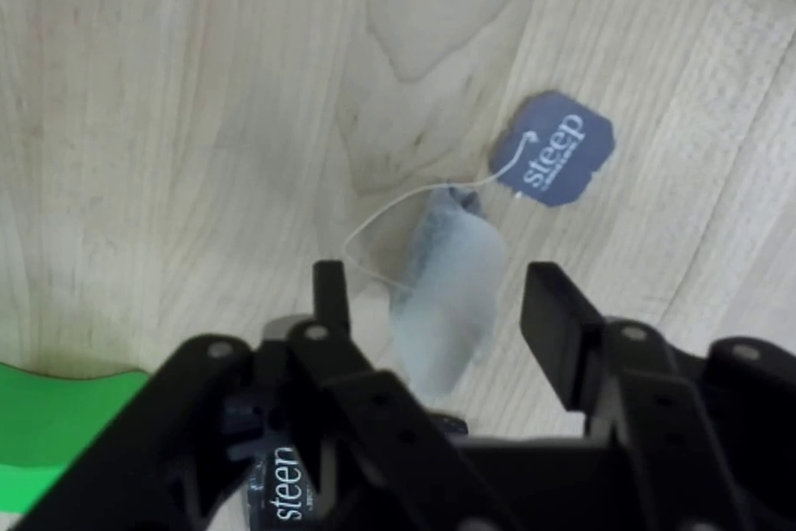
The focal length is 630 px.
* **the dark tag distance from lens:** 171 millimeters.
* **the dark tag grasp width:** 28 millimeters.
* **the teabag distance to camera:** 156 millimeters.
